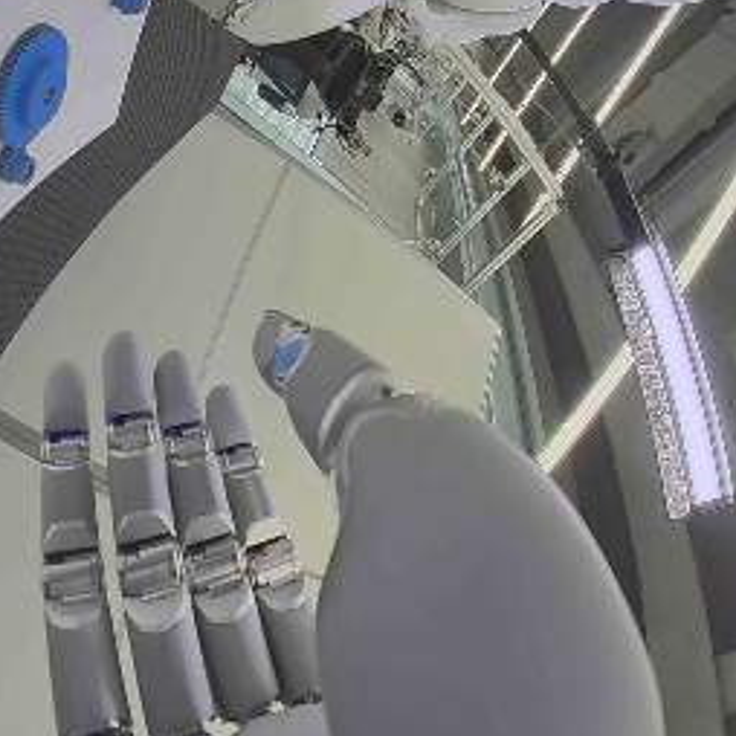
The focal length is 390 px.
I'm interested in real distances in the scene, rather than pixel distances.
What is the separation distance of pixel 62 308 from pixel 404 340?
1.15m

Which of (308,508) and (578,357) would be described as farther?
(578,357)

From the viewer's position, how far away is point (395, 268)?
144.1cm

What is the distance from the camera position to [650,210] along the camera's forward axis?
9.499ft

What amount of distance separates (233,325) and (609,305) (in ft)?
8.20

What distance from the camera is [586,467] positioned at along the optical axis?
2397mm

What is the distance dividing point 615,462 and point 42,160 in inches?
111.31

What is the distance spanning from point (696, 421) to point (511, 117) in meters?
1.18

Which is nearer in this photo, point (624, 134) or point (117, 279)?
point (117, 279)

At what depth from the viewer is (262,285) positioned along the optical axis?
1.24m

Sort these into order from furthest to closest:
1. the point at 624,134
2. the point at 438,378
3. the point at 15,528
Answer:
the point at 624,134, the point at 438,378, the point at 15,528

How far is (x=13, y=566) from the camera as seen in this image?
2.702ft

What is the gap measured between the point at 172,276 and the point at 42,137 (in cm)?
100.1

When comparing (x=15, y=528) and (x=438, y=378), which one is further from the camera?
(x=438, y=378)

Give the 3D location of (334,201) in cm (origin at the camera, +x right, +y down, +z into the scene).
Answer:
(-11.2, -47.0, 135.5)

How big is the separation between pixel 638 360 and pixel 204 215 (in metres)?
1.20

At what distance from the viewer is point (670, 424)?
525 millimetres

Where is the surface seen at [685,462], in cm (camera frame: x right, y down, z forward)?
(49.7, 9.2, 49.3)

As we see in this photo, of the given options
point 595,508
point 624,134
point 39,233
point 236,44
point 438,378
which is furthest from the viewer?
point 624,134

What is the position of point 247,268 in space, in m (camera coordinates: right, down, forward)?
(-0.379, -0.265, 1.227)

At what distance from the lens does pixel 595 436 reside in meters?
2.41

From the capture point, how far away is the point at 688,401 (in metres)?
0.52

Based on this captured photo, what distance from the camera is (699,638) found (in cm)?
150.8
